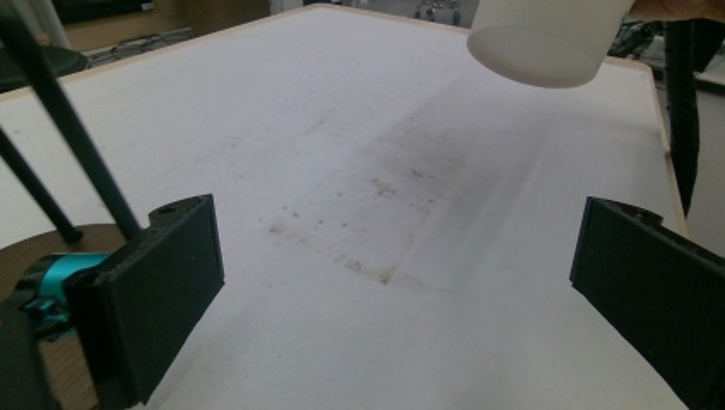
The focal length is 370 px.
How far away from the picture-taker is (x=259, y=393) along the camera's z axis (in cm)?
14.1

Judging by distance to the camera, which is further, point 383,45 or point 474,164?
point 383,45

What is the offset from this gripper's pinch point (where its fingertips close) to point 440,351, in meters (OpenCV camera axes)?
(0.024, 0.056, 0.046)

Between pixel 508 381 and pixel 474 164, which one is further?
pixel 474 164

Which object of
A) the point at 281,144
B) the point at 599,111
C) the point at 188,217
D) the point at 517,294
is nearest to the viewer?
the point at 188,217

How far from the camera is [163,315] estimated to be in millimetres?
66

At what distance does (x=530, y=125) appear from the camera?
1.090 ft

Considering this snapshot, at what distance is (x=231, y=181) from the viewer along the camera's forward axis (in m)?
0.242

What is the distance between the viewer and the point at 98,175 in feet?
0.379

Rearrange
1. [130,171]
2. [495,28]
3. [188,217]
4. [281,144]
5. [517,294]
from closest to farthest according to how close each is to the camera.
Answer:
[188,217] < [495,28] < [517,294] < [130,171] < [281,144]

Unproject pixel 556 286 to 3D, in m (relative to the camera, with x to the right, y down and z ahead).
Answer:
(0.100, 0.042, 0.191)

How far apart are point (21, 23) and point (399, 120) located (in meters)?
0.260

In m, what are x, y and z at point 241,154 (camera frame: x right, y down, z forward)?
(-0.087, -0.036, 0.268)

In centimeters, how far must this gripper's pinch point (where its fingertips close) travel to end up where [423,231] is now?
10.6

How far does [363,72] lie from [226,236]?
10.59 inches

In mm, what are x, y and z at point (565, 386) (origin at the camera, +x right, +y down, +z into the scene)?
(82, 74, 150)

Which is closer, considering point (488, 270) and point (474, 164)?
point (488, 270)

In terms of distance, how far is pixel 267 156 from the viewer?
0.268m

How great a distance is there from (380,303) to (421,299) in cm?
2.0

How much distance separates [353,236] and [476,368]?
9.2cm

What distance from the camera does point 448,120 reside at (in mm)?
330

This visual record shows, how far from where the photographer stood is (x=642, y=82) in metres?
0.442

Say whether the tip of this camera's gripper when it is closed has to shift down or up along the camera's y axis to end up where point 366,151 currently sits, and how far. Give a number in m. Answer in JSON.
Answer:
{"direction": "up", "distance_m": 0.048}

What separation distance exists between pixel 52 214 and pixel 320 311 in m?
0.131

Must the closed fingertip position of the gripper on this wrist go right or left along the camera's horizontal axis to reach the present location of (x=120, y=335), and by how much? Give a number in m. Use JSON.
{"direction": "left", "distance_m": 0.046}

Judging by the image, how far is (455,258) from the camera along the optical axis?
20.1cm

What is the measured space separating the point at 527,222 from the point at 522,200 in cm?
2.2
